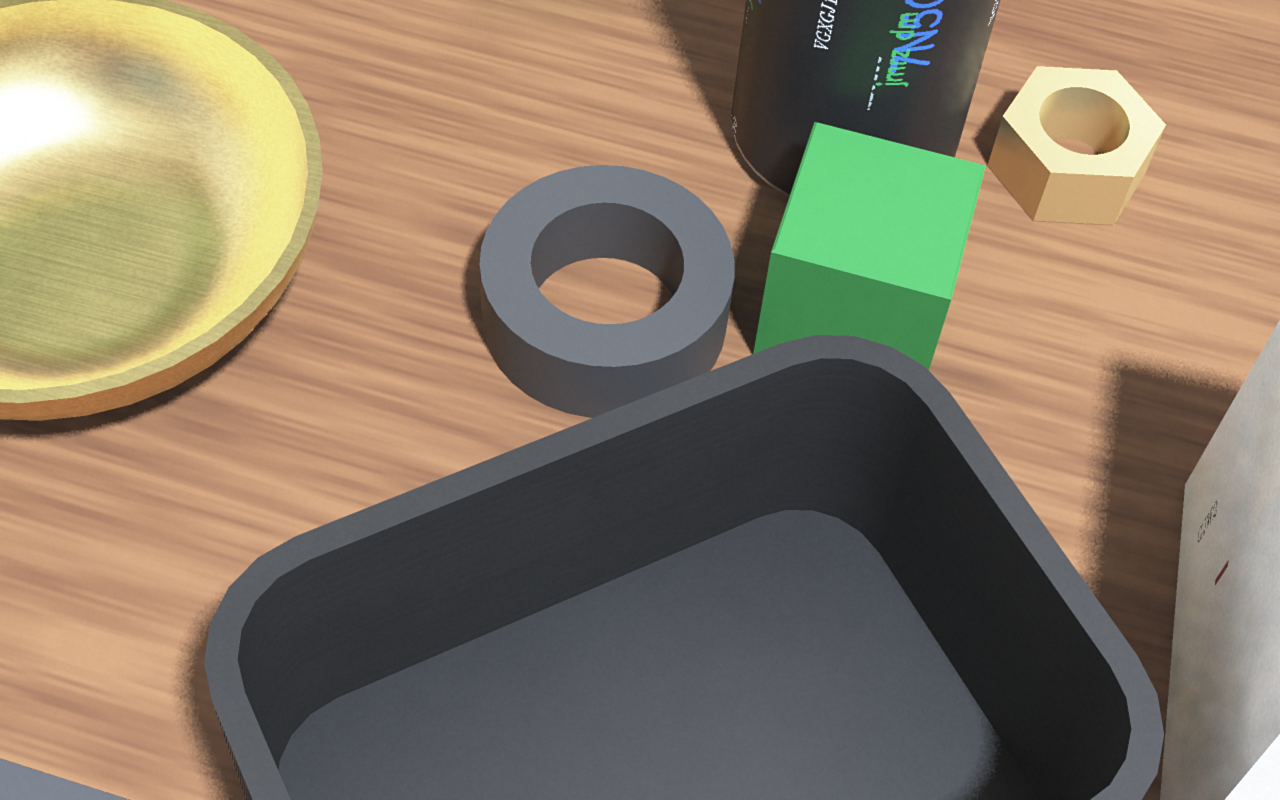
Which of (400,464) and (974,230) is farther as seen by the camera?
(974,230)

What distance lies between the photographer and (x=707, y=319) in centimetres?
37.5

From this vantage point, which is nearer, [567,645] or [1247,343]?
[567,645]

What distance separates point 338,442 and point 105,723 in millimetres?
73

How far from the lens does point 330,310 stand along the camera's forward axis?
0.395 m

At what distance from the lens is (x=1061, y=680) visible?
12.30 inches

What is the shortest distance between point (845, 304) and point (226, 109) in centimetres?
14.4

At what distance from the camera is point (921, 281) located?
0.361 m

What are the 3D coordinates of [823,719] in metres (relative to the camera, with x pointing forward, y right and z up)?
(0.345, 0.034, -0.060)

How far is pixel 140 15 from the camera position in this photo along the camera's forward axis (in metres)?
0.402

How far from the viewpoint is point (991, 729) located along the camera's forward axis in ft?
1.133

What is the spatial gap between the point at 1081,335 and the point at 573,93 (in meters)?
0.130

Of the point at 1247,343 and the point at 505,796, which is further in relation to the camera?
the point at 1247,343

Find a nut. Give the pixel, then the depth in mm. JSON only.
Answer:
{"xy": [1084, 119], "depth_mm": 428}

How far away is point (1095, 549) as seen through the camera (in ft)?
1.220

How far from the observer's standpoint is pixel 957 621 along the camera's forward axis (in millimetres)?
343

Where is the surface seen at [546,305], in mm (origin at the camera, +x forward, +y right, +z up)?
(375, -19, 19)

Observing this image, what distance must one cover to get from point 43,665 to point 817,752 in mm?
146
